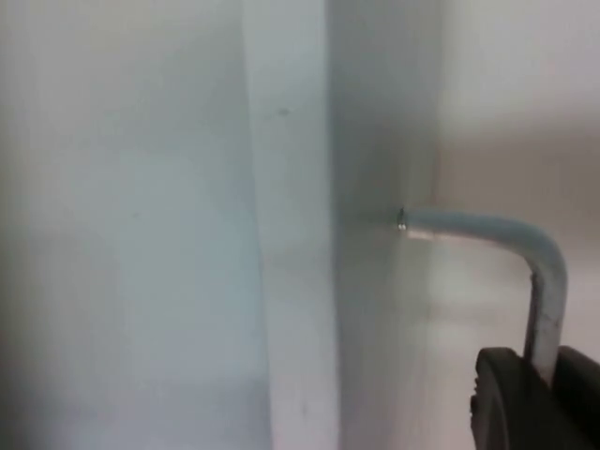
Q: I need the actual distance from pixel (548, 347) to pixel (493, 293), not the on-screen one.
A: 3.7 centimetres
Q: Which is more close to camera, pixel (548, 347) or pixel (493, 293)?
A: Pixel (548, 347)
Q: What's the depth of pixel (524, 366) in this frame?
A: 10.8 centimetres
Q: Estimate how far pixel (489, 306) lies from pixel (520, 208) in the physical scene.
A: 2.7 centimetres
Q: Between pixel (490, 294) and pixel (524, 366), what's the distance?
A: 4.1 centimetres
Q: Estimate the distance between the camera and pixel (490, 294).
A: 14.8 centimetres
Q: what is distance of pixel (489, 306) to the camera
A: 14.9 centimetres
